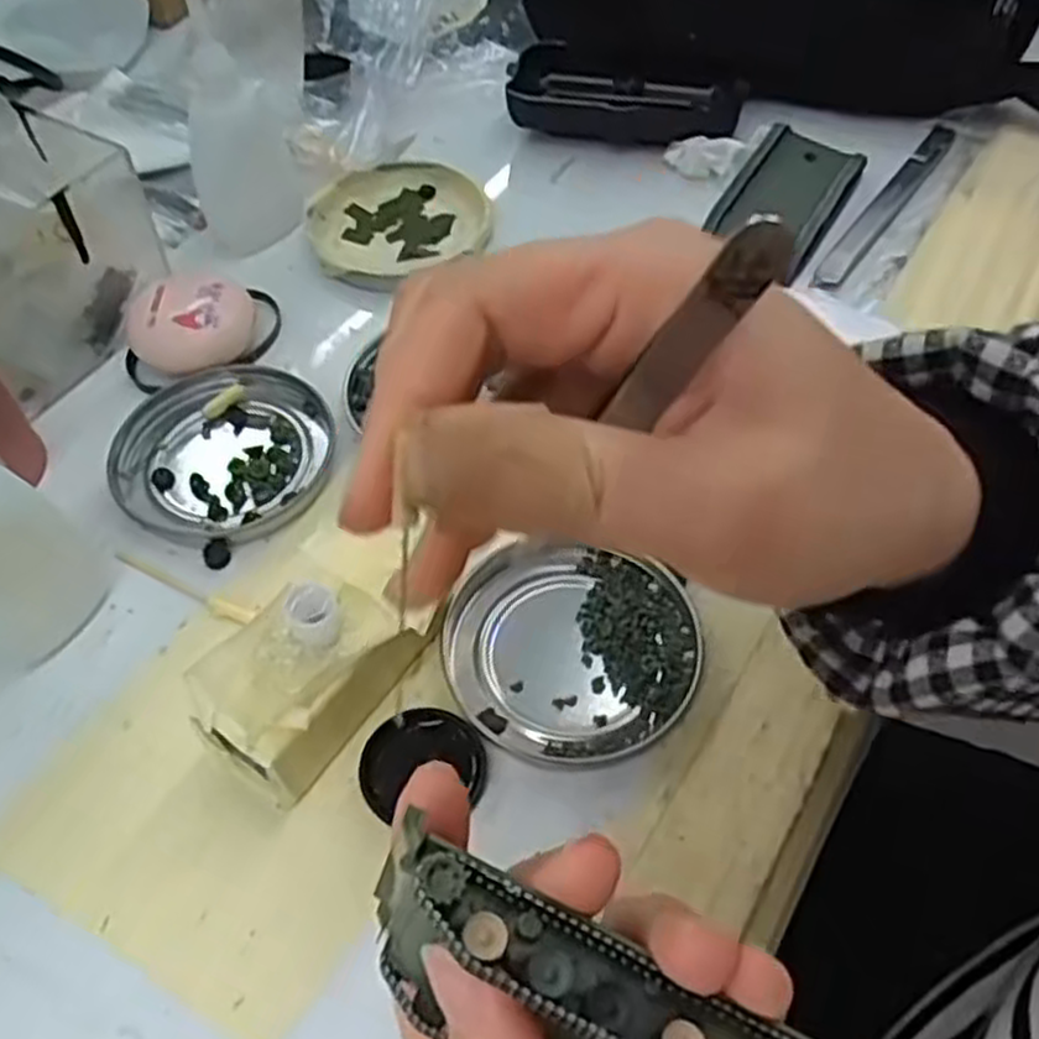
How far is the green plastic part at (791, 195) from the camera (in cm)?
41.1
